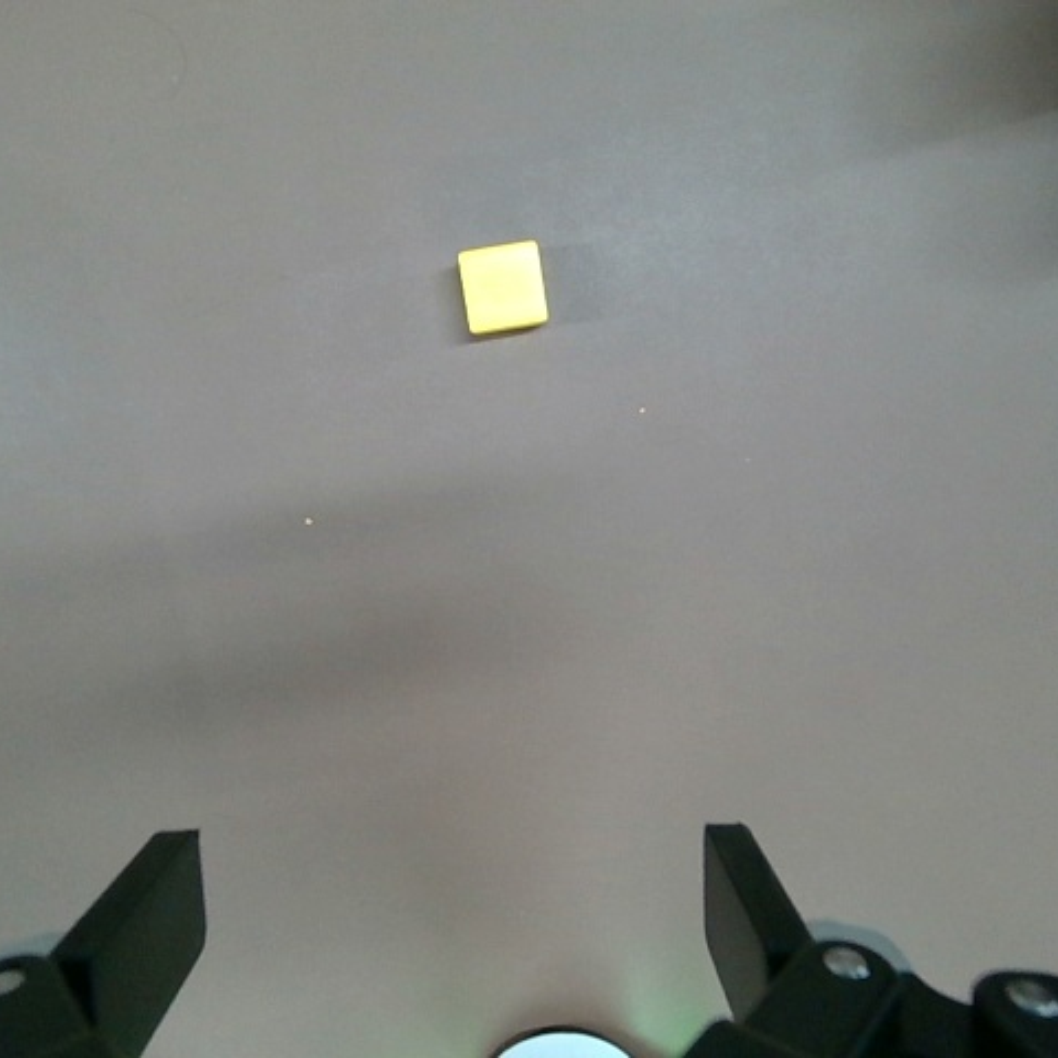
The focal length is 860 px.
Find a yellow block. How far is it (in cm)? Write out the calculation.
Position in the image: (501, 276)
Endpoints: (497, 245), (509, 330)
Size in the image = √((509 − 497)² + (330 − 245)²) = 86 px
Physical size ≈ 5.2 cm
Distance = focal length × physical size ÷ size in the image = 860 × 5.2 ÷ 86 = 52.0 cm
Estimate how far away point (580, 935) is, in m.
0.67
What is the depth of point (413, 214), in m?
0.56
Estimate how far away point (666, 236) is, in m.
0.56
